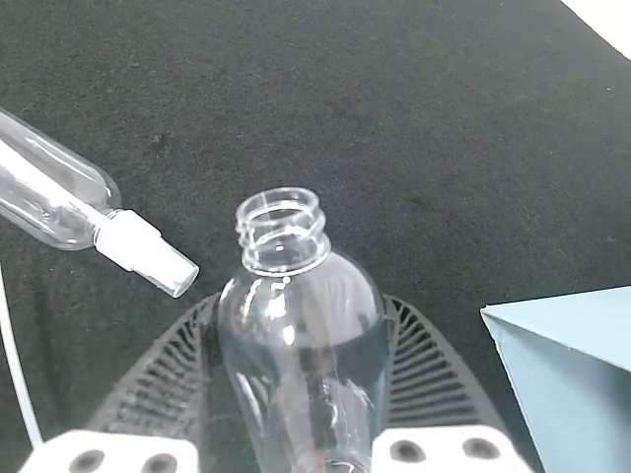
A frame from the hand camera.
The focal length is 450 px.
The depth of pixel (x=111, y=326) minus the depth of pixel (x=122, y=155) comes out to -4.0 cm.
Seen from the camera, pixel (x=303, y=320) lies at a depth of 11.6 cm.
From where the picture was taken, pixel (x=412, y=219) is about 23.8 cm away.
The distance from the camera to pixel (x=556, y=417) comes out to 19.2 cm.
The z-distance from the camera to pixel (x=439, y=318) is 21.5 cm.
